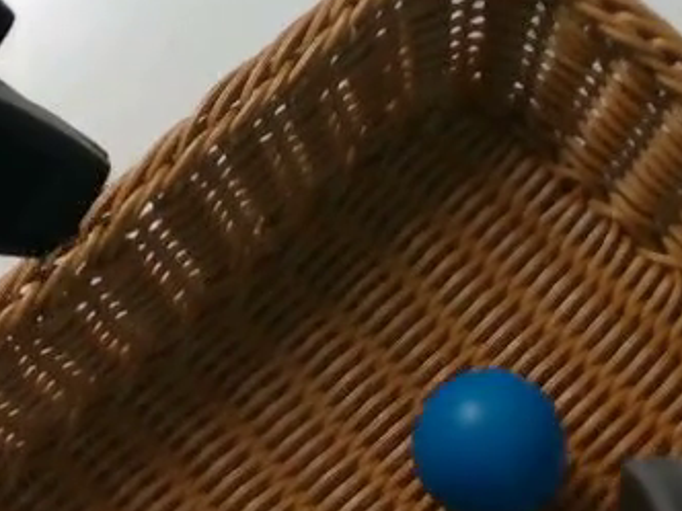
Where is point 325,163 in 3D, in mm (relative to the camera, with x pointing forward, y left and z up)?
(421, 5, 31)

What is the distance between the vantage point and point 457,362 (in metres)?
0.408

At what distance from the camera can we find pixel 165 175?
37.1 centimetres

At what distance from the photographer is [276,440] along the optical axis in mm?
402

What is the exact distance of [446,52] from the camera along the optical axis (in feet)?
1.383

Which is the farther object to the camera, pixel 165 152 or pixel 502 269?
pixel 502 269

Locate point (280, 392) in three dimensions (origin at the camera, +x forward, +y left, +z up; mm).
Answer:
(408, 20, -45)

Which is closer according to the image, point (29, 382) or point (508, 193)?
point (29, 382)

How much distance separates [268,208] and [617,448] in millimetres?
132

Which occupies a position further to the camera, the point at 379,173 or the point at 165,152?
the point at 379,173

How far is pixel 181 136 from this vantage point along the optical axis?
37.6cm

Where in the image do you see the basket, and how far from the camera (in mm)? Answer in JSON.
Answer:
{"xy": [247, 232], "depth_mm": 414}

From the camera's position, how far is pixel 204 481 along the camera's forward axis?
397 millimetres

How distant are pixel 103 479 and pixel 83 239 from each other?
0.083 metres

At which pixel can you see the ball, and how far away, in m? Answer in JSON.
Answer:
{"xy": [491, 446], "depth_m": 0.362}

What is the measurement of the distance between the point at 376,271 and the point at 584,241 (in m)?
0.068

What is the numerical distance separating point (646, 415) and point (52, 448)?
18.7 centimetres

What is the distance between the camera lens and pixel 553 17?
39.7 centimetres

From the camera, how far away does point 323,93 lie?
40.0 cm
